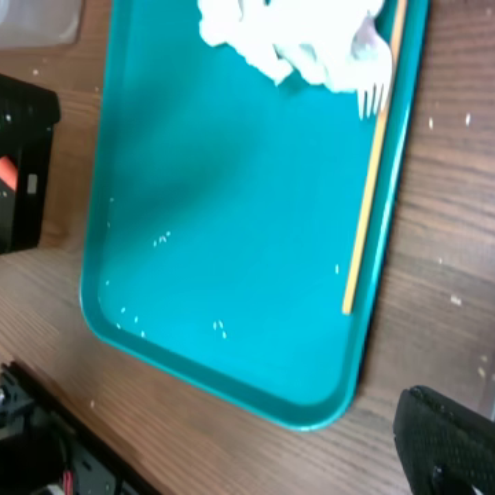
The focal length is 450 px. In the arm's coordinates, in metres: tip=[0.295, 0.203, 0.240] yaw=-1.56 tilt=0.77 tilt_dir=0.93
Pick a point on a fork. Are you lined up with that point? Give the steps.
Fork: pixel (376, 72)
Where the gripper would land if lowered vertically: (420, 300)
Error right in the picture ≈ -0.022 m
Error up in the picture ≈ 0.149 m
Picture right, in the arm's axes = (cos(yaw), sin(yaw)) = (cos(-1.56), sin(-1.56)) = (0.011, -1.000)
Picture up, in the arm's axes = (-sin(yaw), cos(yaw)) = (1.000, 0.011)
Move = error right · picture right + error up · picture up = -0.022 · (0.011, -1.000) + 0.149 · (1.000, 0.011) = (0.149, 0.024) m
New position = tip + move = (0.295, 0.203) + (0.149, 0.024) = (0.444, 0.227) m
Length of the move = √(0.149² + 0.024²) = 0.151 m
Lined up (within 0.02 m)? 0.151 ≥ 0.02, so no
